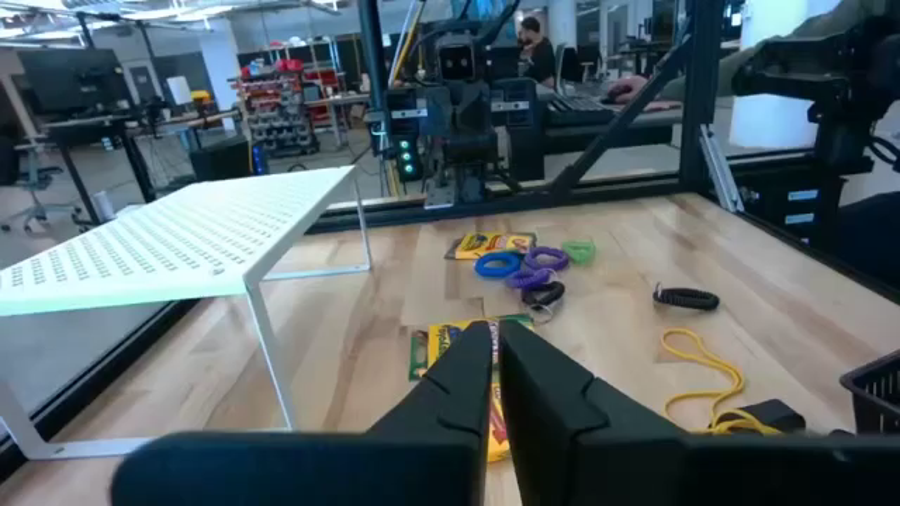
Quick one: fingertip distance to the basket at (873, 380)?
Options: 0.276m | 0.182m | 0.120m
0.276m

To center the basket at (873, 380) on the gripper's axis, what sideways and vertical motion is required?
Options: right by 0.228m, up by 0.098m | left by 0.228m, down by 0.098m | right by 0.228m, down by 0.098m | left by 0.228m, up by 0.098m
right by 0.228m, down by 0.098m

